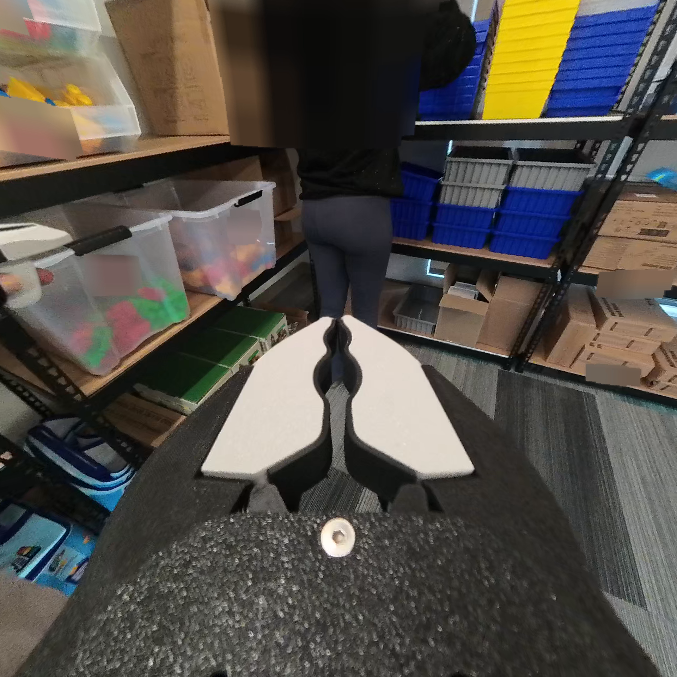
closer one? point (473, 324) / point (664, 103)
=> point (664, 103)
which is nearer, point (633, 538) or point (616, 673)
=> point (616, 673)
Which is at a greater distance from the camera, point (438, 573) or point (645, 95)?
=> point (645, 95)
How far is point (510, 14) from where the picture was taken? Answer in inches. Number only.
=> 35.1
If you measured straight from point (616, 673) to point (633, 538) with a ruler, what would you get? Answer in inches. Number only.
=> 60.7
